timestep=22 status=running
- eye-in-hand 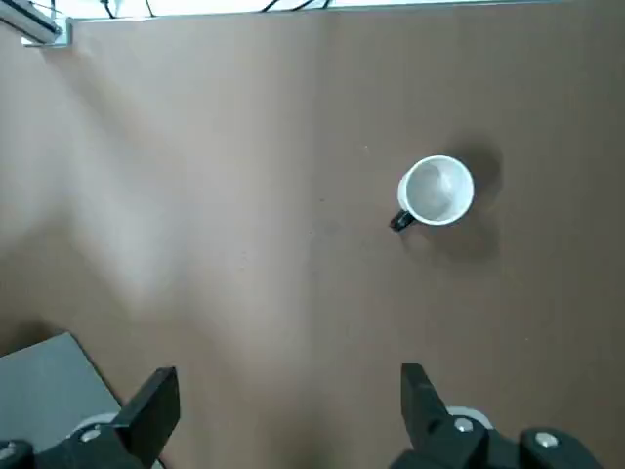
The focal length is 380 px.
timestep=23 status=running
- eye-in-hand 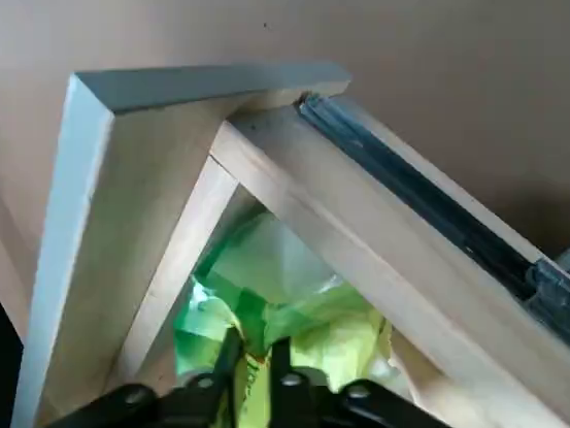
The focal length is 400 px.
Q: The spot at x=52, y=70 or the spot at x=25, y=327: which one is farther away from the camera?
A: the spot at x=25, y=327
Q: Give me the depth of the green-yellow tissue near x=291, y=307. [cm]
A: about 16.1 cm
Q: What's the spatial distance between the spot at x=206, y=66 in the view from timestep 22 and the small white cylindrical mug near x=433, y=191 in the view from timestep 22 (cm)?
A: about 41.8 cm
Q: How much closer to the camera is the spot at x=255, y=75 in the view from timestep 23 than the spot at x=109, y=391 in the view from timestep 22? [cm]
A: 51.1 cm
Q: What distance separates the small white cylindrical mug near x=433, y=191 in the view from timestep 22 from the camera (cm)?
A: about 59.6 cm
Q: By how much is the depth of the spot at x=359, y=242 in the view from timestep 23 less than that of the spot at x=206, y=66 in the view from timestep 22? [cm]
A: 49.3 cm
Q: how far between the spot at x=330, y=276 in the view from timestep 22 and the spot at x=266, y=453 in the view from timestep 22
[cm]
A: about 32.8 cm
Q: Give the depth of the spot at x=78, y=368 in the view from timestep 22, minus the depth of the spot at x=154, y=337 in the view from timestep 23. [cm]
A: 43.4 cm
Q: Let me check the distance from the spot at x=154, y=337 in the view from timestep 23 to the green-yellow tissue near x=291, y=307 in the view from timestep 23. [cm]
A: about 8.1 cm
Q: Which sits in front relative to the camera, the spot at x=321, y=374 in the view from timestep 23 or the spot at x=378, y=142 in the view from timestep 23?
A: the spot at x=321, y=374 in the view from timestep 23
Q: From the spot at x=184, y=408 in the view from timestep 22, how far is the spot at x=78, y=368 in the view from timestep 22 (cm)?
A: about 19.0 cm
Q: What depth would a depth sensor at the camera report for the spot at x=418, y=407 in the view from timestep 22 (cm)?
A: about 11.0 cm
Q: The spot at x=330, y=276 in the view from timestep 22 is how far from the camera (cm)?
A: about 62.1 cm
